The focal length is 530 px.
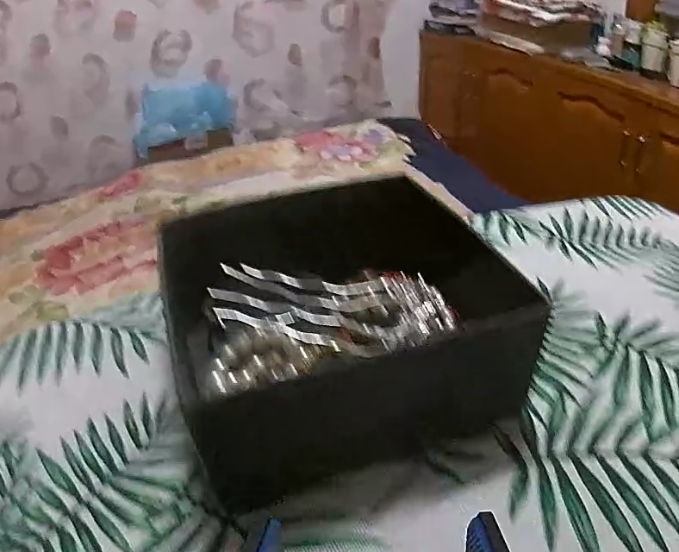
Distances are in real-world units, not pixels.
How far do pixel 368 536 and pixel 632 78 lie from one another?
1602mm

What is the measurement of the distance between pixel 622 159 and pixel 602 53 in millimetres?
456

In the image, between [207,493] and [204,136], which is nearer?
[207,493]

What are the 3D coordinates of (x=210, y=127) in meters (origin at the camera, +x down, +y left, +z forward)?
(-0.557, 0.467, 1.856)

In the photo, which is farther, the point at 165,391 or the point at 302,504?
the point at 165,391

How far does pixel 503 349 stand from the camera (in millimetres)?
177

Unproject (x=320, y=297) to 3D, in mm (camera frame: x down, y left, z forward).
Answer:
(9, 8, 241)

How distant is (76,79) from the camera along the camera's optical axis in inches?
66.11

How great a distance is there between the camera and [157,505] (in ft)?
0.580

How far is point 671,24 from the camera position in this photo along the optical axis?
148.2cm

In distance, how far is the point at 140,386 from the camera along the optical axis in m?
0.232

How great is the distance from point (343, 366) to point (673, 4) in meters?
2.000

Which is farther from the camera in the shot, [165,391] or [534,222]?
[534,222]

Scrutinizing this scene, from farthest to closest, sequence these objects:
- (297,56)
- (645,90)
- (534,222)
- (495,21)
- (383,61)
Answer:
1. (383,61)
2. (297,56)
3. (495,21)
4. (645,90)
5. (534,222)

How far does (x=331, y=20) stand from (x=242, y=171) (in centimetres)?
102.4

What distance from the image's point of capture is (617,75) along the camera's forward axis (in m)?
1.341

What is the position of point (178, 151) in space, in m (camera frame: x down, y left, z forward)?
(-0.441, 0.542, 1.724)

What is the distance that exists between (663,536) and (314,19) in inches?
82.10

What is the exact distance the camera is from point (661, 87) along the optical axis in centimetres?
127.3

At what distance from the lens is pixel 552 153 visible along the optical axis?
5.201 feet

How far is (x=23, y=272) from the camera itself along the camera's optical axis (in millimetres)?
963

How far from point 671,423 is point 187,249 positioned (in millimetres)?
239

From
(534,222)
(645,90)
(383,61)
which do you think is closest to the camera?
(534,222)
